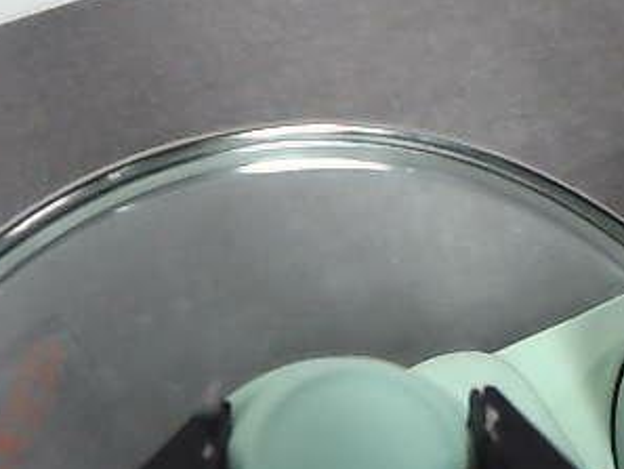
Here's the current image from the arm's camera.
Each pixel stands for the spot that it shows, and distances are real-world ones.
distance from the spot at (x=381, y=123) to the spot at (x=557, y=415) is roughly 20.1 centimetres
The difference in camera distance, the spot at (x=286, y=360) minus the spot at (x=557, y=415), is -19.9 centimetres.
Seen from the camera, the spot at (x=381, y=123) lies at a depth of 51.2 centimetres.
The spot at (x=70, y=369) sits 16.0 centimetres from the camera.
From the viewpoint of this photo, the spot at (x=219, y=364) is 16.8 centimetres away.
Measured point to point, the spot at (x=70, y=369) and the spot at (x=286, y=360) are 3.7 centimetres apart.
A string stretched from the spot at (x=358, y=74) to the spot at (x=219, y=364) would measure 38.0 centimetres.
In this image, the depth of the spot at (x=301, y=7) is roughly 55.7 centimetres.
